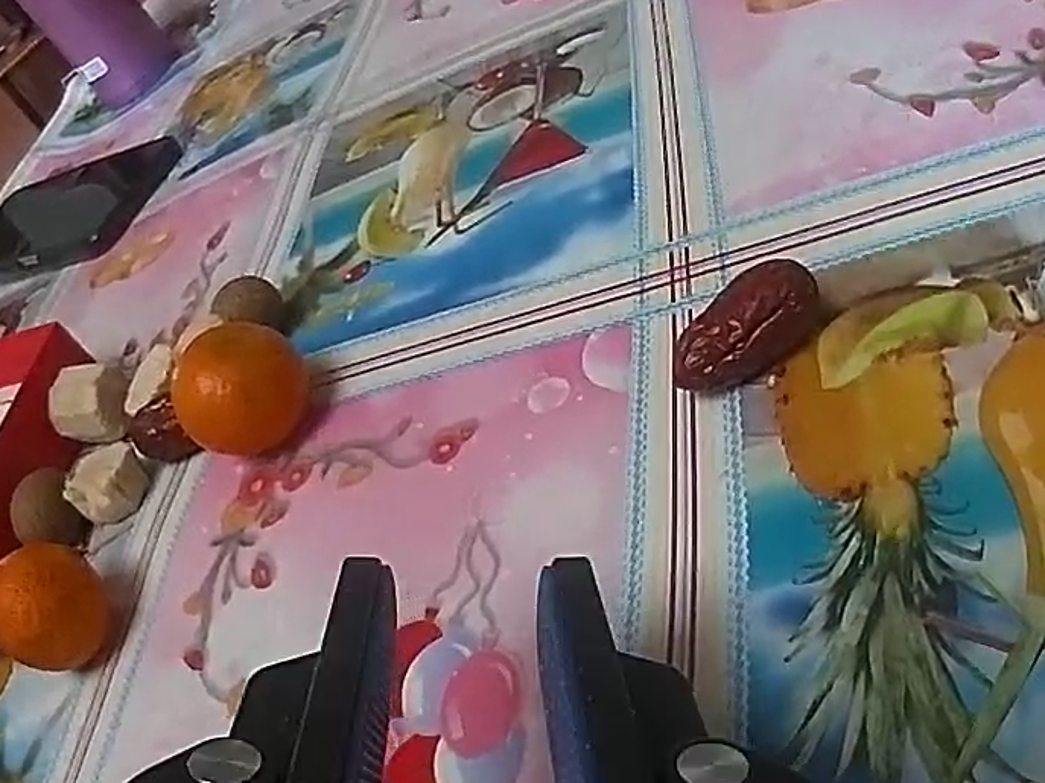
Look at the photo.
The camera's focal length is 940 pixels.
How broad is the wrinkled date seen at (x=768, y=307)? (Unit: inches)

Approx. 0.7 in.

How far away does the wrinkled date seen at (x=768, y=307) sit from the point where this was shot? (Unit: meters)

Approx. 0.165 m.

